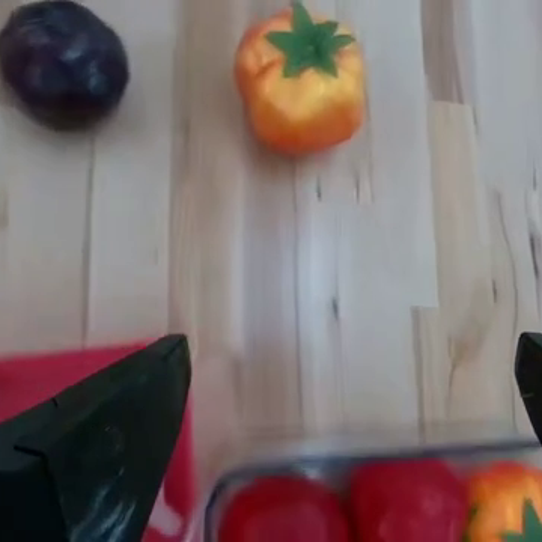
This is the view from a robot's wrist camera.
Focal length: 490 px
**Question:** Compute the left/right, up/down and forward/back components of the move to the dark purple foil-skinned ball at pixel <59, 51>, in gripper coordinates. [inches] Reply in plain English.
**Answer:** Go 5.3 inches to the left, 3.0 inches up and 6.7 inches forward.

